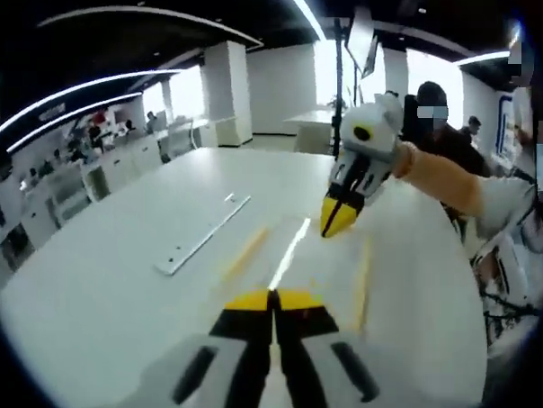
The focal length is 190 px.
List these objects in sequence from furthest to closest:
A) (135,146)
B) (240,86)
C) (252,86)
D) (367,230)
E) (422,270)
(252,86)
(240,86)
(135,146)
(367,230)
(422,270)

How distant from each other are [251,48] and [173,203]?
17.472 ft

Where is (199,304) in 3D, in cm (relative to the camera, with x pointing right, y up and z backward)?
(-10.7, -14.9, -23.8)

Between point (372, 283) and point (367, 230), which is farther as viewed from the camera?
point (367, 230)

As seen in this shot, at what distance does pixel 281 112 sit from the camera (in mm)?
4483

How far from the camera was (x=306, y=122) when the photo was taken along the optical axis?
2.144 metres

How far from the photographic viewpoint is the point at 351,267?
0.288 m

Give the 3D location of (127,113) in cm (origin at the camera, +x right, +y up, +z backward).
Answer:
(-434.4, 267.8, -397.7)

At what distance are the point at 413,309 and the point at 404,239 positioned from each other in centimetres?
17.3

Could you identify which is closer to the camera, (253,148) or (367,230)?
(367,230)

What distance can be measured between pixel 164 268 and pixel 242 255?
0.152 metres

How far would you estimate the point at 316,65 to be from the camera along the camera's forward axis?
362.8cm

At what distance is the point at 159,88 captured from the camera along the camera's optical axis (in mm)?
4440

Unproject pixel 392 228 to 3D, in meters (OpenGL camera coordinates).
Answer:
(0.272, -0.056, -0.362)

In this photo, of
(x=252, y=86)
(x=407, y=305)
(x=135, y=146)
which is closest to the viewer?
(x=407, y=305)

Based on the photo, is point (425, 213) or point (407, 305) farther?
point (425, 213)

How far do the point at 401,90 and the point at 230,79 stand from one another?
13.382ft

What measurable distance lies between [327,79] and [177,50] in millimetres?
3829

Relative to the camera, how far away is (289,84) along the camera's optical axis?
408.1cm

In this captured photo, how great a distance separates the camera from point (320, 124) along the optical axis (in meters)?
2.094

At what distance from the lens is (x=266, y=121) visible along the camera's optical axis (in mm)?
4722

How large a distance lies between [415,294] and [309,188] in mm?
400

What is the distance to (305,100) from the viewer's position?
4.163 meters
